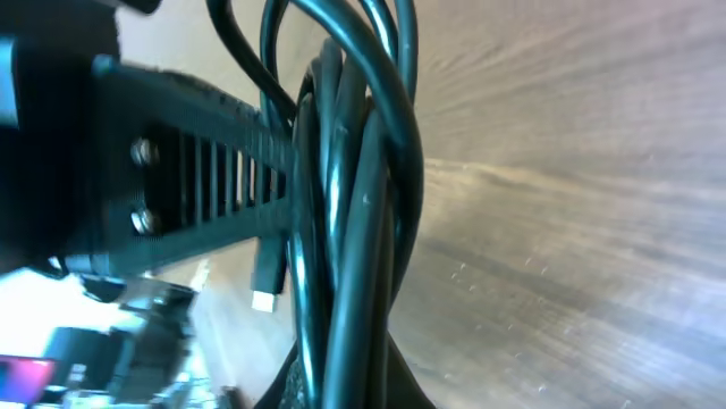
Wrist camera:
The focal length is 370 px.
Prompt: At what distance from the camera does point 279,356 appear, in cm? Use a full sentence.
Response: Point 279,356 has a depth from the camera of 46.2 cm.

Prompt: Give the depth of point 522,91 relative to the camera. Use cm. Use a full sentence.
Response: Point 522,91 appears at a camera distance of 30.0 cm.

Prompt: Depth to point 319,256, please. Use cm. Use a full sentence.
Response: From where the picture was taken, point 319,256 is about 7.1 cm away.

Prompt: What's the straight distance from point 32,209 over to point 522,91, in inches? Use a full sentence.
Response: The distance separating point 32,209 and point 522,91 is roughly 12.3 in.

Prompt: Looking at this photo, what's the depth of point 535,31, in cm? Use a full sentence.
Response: Point 535,31 lies at roughly 31.1 cm from the camera.

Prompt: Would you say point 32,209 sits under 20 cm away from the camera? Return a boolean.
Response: true

